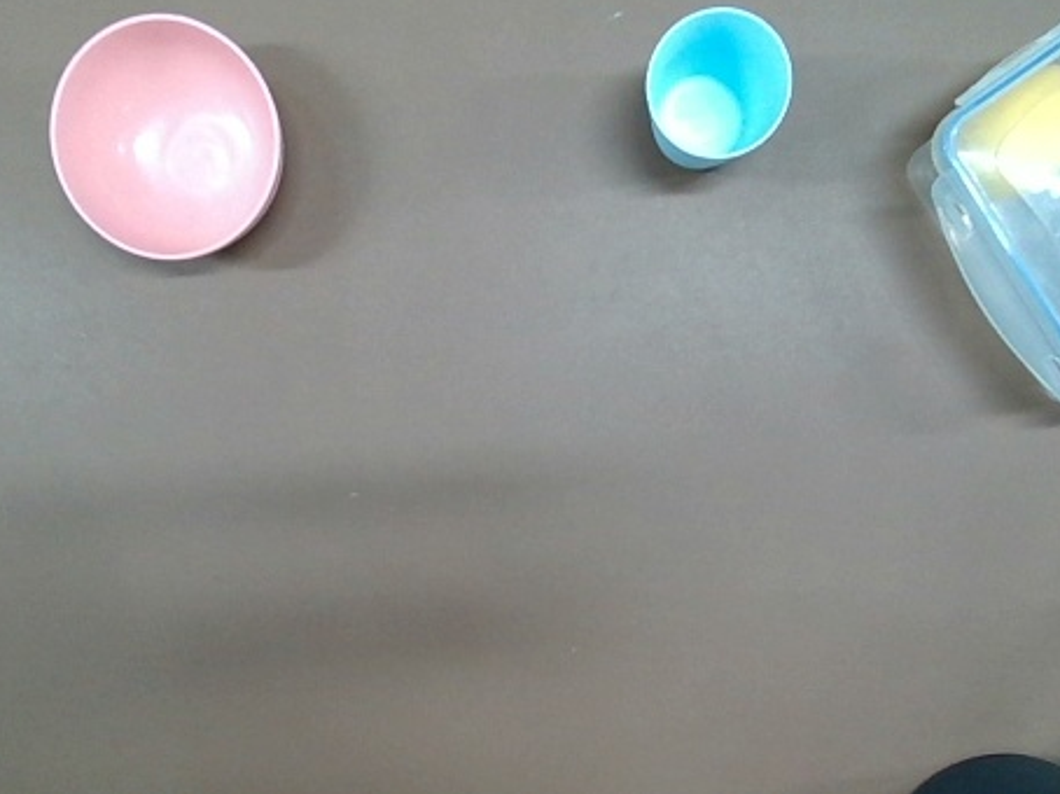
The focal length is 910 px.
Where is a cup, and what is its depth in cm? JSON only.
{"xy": [717, 85], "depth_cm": 54.8}
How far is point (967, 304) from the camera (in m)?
0.560
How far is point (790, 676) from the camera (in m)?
0.602
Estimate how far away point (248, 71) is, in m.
0.521
